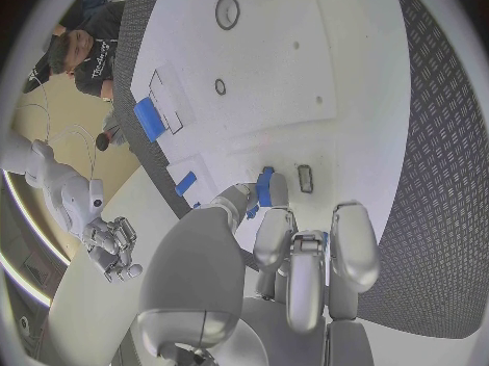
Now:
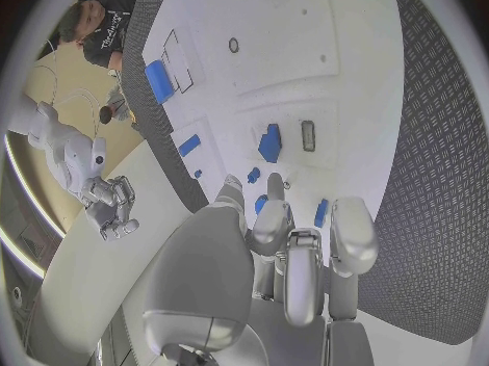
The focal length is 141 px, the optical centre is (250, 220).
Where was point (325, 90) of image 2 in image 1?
[321, 133]
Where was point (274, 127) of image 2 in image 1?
[269, 170]
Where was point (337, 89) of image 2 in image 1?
[334, 131]
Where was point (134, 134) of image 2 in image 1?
[132, 157]
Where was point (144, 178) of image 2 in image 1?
[144, 202]
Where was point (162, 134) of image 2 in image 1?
[158, 165]
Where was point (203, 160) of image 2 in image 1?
[201, 195]
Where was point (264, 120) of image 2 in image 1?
[259, 162]
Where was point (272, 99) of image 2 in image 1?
[265, 141]
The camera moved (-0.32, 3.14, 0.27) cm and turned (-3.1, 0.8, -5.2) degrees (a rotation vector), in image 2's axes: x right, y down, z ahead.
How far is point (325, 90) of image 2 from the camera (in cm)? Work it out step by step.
Same point in image 1: (321, 133)
Lens distortion: too large to triangulate
Depth by eye ≈ 8.8 cm
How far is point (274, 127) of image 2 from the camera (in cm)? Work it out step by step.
Same point in image 1: (269, 170)
Lens distortion: too large to triangulate
Depth by eye ≈ 13.1 cm
